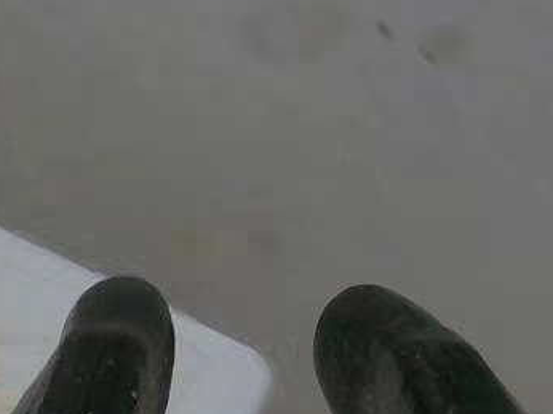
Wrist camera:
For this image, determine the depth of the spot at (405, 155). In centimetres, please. That's 49.2cm.
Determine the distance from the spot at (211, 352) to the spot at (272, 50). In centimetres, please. Roughly 26.5cm.
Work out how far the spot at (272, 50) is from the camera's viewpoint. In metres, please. It's 0.491m away.
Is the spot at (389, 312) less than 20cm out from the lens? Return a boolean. true
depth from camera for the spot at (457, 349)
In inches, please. The camera is 3.1in from the spot at (457, 349).
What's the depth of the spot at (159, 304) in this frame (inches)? The camera is 3.7in from the spot at (159, 304).
